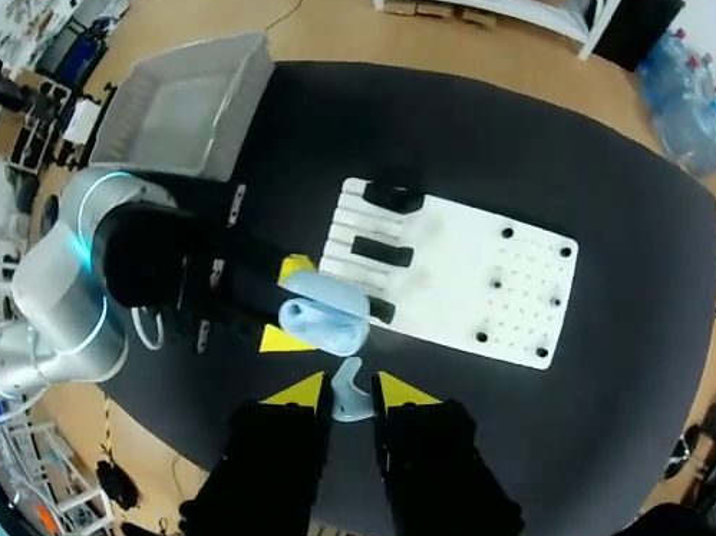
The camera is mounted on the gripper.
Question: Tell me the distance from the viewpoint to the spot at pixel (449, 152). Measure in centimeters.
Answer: 33.9

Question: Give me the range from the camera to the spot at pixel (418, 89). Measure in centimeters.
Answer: 35.1

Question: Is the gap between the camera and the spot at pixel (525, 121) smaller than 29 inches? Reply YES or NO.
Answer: YES

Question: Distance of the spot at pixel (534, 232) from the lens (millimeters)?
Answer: 308

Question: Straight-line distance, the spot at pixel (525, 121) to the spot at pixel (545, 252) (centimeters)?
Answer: 17.8

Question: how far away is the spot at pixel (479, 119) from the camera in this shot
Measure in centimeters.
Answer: 33.4

